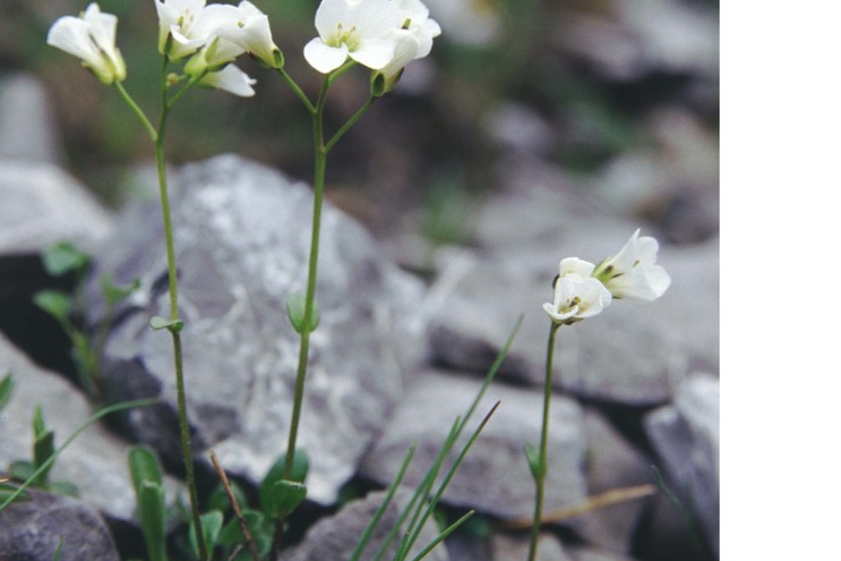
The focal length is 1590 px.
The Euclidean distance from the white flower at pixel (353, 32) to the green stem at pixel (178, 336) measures 0.055 m.
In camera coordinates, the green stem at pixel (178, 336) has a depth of 0.248 m.
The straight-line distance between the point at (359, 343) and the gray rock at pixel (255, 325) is 0.028 m.
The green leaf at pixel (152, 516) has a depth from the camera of 0.272 m.
